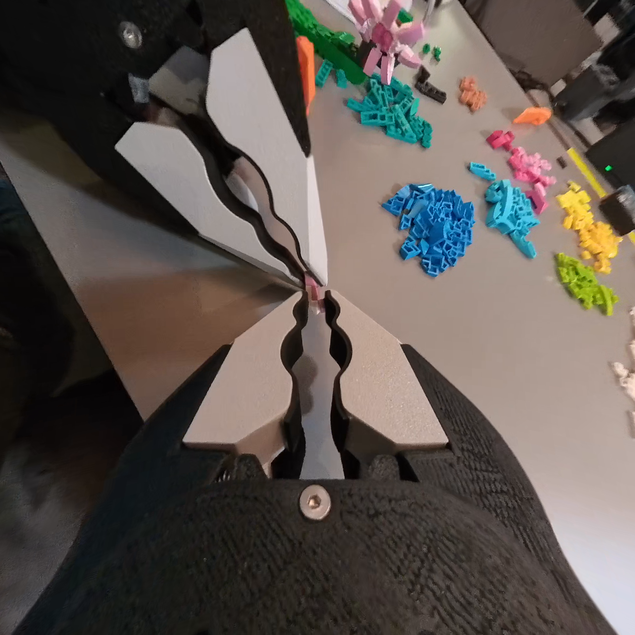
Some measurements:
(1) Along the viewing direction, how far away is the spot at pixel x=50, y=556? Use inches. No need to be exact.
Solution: Approximately 6 inches
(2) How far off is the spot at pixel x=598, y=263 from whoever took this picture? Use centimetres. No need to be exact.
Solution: Approximately 30 centimetres
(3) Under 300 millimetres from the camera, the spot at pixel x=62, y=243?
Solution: Yes
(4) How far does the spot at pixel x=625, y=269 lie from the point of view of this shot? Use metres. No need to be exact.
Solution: Approximately 0.33 metres
